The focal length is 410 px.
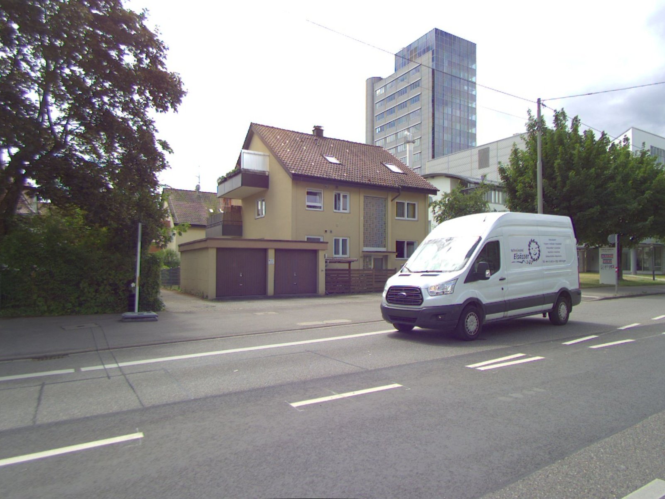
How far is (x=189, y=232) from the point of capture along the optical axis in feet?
152

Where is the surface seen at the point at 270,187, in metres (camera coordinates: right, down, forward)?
(-3.98, -3.80, 26.00)

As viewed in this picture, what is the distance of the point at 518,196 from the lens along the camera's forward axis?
88.0 feet

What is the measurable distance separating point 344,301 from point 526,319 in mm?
6627

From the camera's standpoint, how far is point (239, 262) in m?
18.8

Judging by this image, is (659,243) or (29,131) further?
(659,243)

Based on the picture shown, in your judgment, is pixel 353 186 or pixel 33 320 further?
pixel 353 186

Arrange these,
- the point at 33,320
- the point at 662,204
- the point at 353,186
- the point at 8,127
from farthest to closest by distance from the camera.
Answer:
the point at 662,204 → the point at 353,186 → the point at 33,320 → the point at 8,127

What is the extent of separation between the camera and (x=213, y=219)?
104 ft

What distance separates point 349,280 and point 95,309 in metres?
13.2

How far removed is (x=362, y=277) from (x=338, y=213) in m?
4.82

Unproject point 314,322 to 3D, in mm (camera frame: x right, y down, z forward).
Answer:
(-486, 1829, 10663)

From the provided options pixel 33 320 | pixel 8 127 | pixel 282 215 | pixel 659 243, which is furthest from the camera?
pixel 659 243

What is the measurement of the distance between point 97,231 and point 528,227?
13.4m

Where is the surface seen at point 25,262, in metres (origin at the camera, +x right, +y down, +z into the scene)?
(-8.31, 0.33, 10.71)

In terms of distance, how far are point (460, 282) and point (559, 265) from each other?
3.56m

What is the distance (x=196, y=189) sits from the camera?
51855 mm

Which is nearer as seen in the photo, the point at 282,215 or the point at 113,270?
the point at 113,270

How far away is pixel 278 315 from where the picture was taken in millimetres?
11901

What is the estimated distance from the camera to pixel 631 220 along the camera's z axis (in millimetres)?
28168

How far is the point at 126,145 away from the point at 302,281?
447 inches

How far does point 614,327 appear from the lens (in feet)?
30.7

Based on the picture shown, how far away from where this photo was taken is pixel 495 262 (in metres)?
8.67
